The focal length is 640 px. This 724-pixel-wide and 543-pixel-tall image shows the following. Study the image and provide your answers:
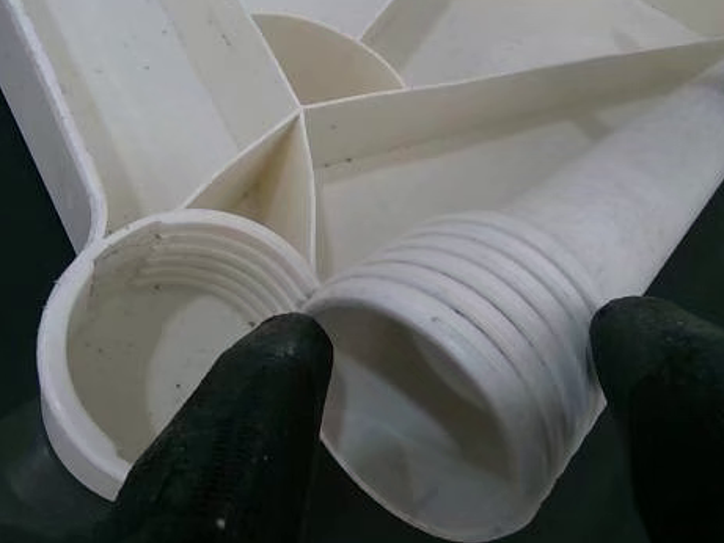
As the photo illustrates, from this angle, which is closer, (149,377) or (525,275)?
(525,275)

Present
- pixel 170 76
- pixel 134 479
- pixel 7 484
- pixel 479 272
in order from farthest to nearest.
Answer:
1. pixel 170 76
2. pixel 7 484
3. pixel 479 272
4. pixel 134 479

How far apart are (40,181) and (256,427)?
122 millimetres

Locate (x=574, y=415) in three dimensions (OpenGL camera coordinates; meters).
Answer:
(0.033, -0.022, -0.097)

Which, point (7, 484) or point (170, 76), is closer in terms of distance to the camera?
point (7, 484)

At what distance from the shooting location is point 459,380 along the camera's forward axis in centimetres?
9.4

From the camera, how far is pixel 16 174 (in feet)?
0.519

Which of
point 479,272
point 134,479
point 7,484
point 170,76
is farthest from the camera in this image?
point 170,76

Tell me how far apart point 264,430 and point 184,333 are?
8.6 centimetres

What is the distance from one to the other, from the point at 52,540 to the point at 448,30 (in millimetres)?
222

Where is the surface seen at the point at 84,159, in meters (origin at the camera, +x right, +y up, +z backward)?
(-0.061, 0.025, -0.144)

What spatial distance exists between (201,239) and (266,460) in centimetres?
8.2

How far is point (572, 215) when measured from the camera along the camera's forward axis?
0.129m

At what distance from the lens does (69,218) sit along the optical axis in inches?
6.24

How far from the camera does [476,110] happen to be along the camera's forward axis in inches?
8.59

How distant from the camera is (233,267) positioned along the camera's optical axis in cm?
14.7

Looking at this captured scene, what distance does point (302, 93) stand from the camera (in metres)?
0.189

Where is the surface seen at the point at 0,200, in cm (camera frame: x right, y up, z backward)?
(-8.3, 1.7, -15.4)

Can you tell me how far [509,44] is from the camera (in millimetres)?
276

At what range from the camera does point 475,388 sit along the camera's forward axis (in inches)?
3.61

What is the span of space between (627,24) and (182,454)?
341mm

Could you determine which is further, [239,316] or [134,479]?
[239,316]
